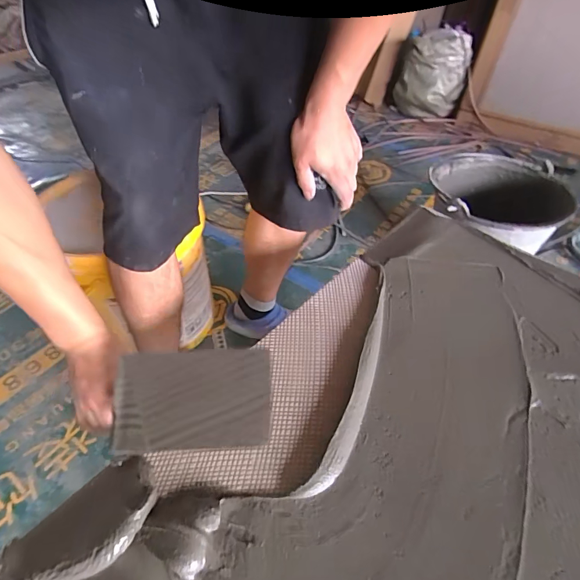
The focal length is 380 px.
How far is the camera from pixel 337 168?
511 mm

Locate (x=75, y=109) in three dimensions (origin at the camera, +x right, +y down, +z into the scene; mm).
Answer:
(-247, -207, 432)

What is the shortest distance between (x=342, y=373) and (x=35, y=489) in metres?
0.64

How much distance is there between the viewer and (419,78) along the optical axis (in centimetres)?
152.3

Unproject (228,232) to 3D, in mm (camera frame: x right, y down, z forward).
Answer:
(-192, -179, 1176)

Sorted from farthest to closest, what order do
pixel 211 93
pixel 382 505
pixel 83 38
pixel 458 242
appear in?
1. pixel 458 242
2. pixel 211 93
3. pixel 83 38
4. pixel 382 505

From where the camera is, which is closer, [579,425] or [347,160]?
[579,425]

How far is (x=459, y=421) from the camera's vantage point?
1.363 ft

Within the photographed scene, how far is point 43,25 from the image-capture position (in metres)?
0.40

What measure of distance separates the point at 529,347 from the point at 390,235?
25.6cm

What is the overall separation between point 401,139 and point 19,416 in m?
1.58

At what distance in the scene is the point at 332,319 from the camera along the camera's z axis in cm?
50.9

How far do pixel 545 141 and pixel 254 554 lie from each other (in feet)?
5.56

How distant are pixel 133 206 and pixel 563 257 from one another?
46.00 inches

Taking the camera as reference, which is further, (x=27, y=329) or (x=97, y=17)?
(x=27, y=329)

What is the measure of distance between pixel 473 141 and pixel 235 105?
1.32 metres

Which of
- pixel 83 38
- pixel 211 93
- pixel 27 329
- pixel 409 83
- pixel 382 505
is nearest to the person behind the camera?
pixel 382 505

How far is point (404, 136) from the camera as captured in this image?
156.9 centimetres

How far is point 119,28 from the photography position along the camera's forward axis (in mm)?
402

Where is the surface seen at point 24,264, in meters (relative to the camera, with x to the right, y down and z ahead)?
(-0.263, -0.025, 0.372)

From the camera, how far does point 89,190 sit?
2.654ft

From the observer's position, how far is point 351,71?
431 millimetres
